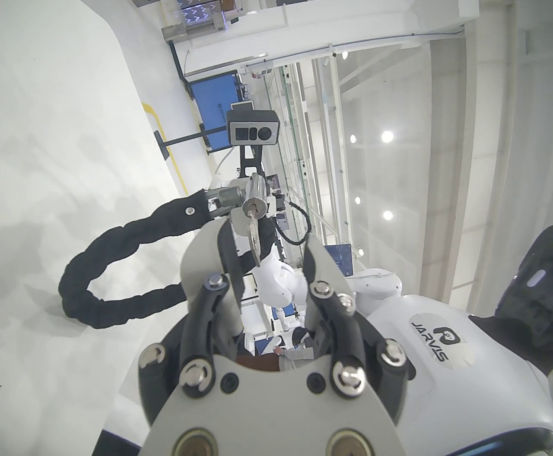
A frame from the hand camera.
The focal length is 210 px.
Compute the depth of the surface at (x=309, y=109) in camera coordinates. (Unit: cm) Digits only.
457.7
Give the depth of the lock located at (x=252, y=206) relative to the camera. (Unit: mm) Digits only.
152
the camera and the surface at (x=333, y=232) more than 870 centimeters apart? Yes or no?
No.
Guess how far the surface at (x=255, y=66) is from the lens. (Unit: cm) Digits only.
325.5
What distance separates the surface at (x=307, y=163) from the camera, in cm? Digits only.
523.9
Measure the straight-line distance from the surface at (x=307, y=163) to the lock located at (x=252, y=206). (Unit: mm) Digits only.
5484
